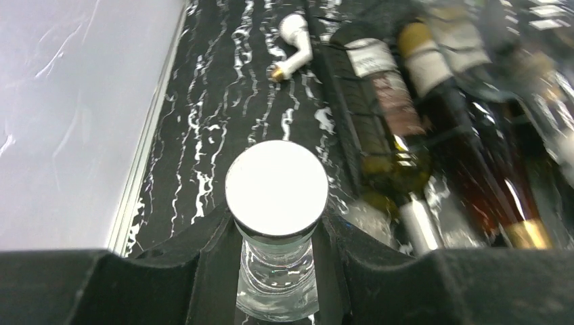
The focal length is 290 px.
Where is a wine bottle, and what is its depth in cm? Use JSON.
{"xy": [397, 167], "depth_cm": 28.7}
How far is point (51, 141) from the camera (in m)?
0.349
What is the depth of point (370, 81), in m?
0.309
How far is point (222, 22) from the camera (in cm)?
49.4
